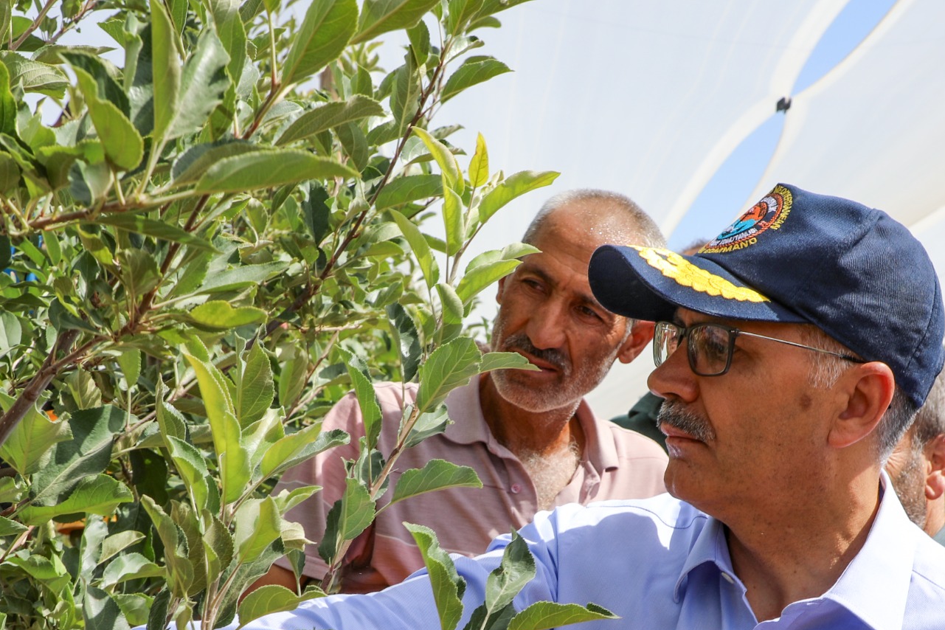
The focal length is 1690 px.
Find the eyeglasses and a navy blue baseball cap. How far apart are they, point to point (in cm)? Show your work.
Eyeglasses: at (715, 347), depth ≈ 126.6 cm
Navy blue baseball cap: at (800, 280), depth ≈ 124.9 cm
Gap in the image plane ≈ 7.6 cm
Depth gap = 126.6 − 124.9 = 1.7 cm
Total distance = √(gap in the image plane² + depth gap²) = √(7.6² + 1.7²) = 7.8 cm
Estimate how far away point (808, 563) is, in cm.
127.6
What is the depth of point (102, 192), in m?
0.833
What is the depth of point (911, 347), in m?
1.286
